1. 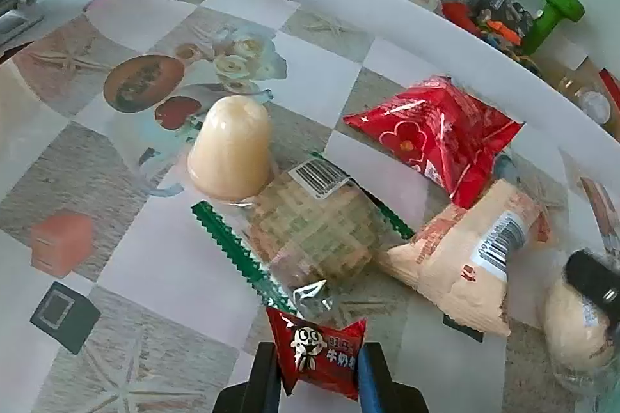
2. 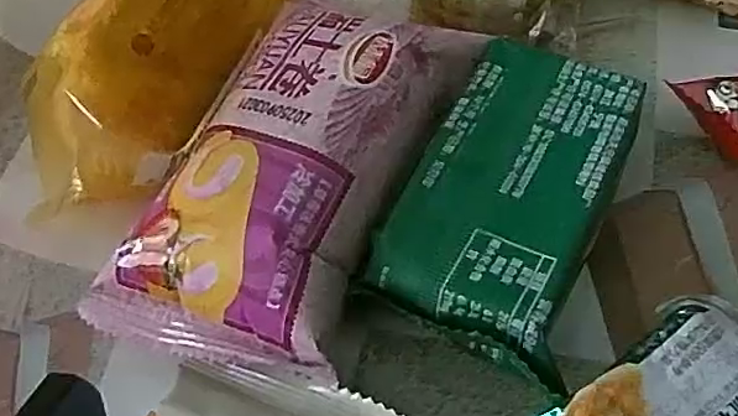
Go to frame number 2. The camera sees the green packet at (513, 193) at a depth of 16.1 centimeters.
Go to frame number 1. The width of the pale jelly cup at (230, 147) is 3.3 centimeters.
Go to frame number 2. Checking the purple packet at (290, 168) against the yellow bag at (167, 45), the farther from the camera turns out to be the yellow bag.
